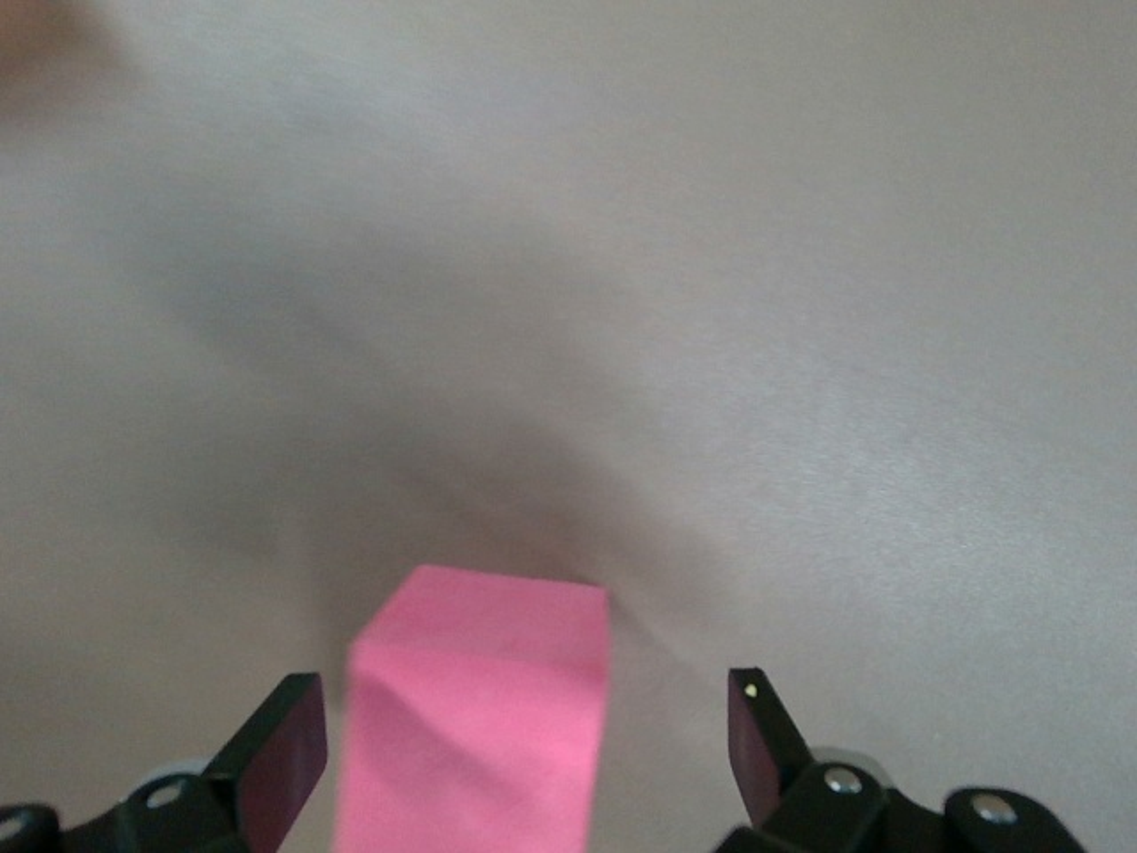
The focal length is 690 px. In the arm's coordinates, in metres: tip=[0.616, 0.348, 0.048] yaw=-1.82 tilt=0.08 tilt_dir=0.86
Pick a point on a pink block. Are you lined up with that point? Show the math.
Pink block: pixel (480, 670)
Going straight down, the gripper lands at: (527, 679)
Gap right in the picture ≈ -0.008 m
Gap up in the picture ≈ 0.008 m
Picture right, in the arm's axes = (cos(yaw), sin(yaw)) = (cos(-1.82), sin(-1.82)) = (-0.247, -0.969)
Picture up, in the arm's axes = (-sin(yaw), cos(yaw)) = (0.969, -0.247)
Move = gap right × picture right + gap up × picture up = -0.008 × (-0.247, -0.969) + 0.008 × (0.969, -0.247) = (0.010, 0.006) m
New position = tip + move = (0.616, 0.348) + (0.010, 0.006) = (0.626, 0.354) m
Distance to move = √(0.010² + 0.006²) = 0.012 m
Lined up (within 0.02 m)? 0.012 < 0.02, so yes
